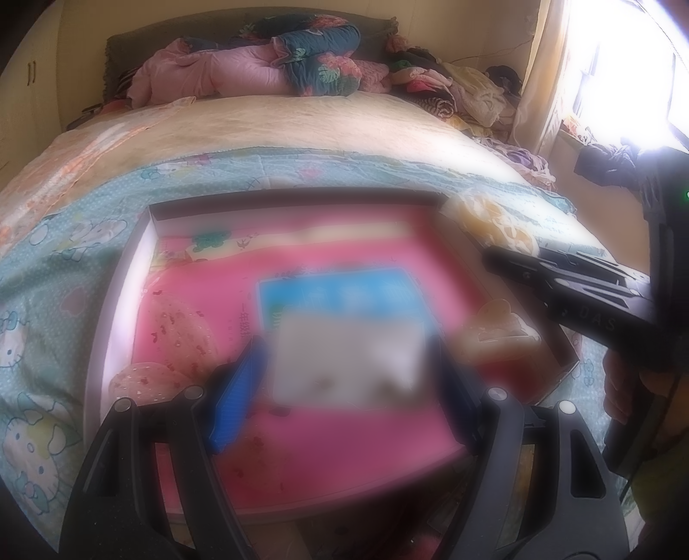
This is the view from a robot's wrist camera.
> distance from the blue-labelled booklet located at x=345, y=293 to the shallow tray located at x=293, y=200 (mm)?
101 mm
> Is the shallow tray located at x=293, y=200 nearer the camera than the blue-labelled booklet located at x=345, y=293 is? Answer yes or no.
no
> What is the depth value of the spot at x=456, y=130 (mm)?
814 mm
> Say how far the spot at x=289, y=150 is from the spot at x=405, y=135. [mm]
367 mm
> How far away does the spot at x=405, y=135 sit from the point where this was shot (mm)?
594 mm
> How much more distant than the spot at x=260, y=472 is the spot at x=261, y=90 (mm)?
750 mm
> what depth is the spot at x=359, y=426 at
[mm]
127 mm
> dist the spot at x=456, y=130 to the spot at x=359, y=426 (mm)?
1006 mm
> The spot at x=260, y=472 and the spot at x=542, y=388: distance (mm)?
200 mm
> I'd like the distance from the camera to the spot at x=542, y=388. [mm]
148 mm
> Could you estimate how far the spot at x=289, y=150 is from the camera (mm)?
369 mm
